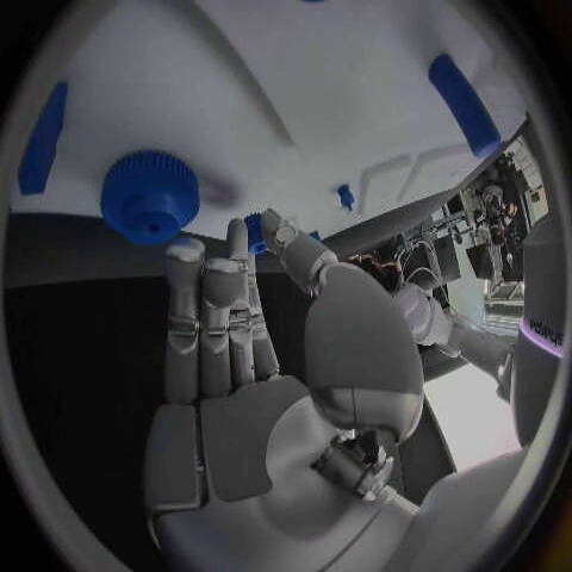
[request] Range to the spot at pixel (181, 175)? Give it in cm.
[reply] About 6.4 cm.
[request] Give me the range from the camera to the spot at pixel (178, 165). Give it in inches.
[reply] About 2.4 in.
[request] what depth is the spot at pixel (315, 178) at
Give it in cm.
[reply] About 12.1 cm.
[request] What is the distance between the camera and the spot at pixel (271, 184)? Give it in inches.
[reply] About 4.5 in.
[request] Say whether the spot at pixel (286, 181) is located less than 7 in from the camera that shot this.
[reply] Yes.
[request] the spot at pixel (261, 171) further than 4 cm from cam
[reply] Yes.
